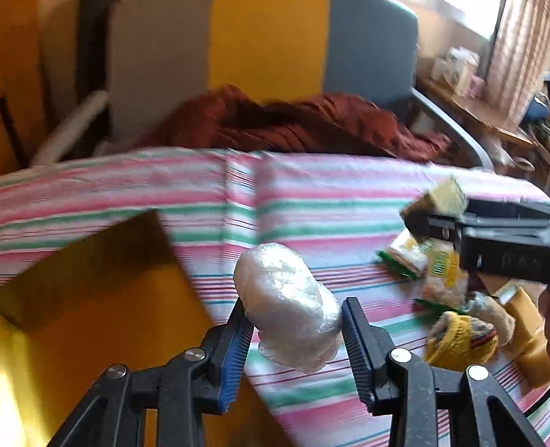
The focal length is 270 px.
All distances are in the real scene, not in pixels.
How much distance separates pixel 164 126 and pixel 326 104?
34.3cm

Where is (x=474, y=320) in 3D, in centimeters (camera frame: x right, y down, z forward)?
(19.4, 9.4, 19.8)

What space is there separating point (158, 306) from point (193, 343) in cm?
5.4

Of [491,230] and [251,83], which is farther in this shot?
[251,83]

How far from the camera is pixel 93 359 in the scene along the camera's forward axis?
194 mm

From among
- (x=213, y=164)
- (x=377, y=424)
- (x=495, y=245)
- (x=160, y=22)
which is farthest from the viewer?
(x=160, y=22)

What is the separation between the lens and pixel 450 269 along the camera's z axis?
0.253m

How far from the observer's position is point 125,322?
0.740 feet

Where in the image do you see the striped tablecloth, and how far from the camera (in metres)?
[303,207], 0.350 metres

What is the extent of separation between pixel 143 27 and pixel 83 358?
0.935 meters

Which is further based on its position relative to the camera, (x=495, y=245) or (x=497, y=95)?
(x=497, y=95)

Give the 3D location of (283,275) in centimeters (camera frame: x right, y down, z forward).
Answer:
(0.3, 2.1, 10.5)

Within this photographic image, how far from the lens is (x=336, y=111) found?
20.76 inches

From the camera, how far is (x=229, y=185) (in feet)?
1.202

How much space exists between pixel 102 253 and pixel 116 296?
1.92 inches

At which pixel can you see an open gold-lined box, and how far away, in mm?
[84,320], 219 mm

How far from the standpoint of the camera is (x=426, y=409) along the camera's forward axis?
0.046 metres

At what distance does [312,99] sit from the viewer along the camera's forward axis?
0.550 metres

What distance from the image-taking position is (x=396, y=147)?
0.546 meters
